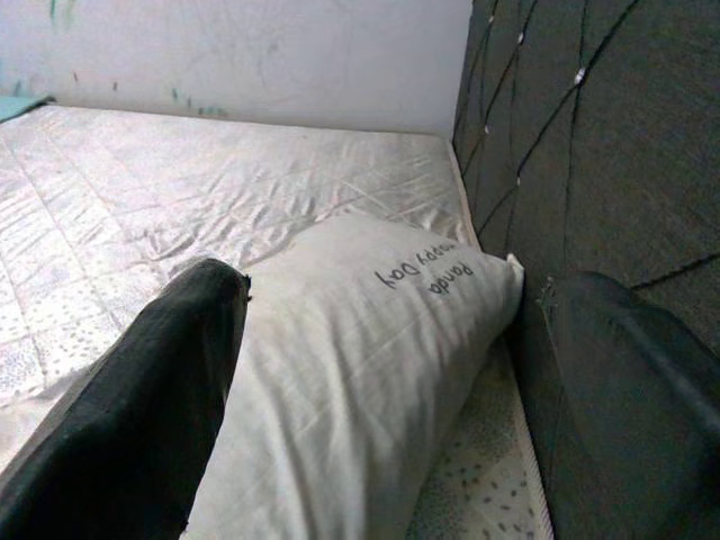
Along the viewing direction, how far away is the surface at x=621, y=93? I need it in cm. 39.1
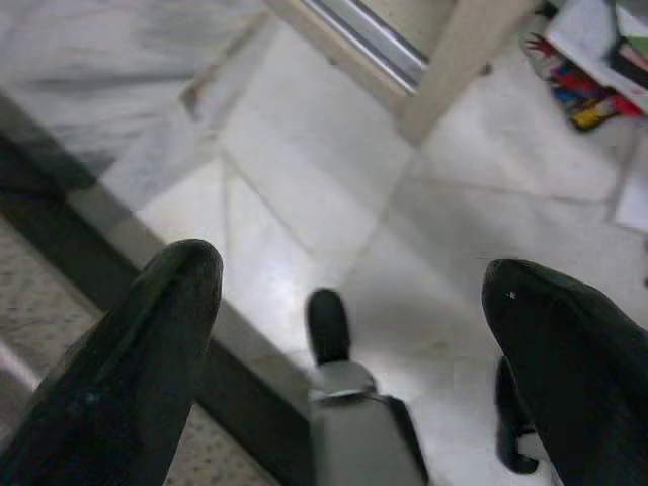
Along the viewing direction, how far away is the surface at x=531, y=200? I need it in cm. 66.5
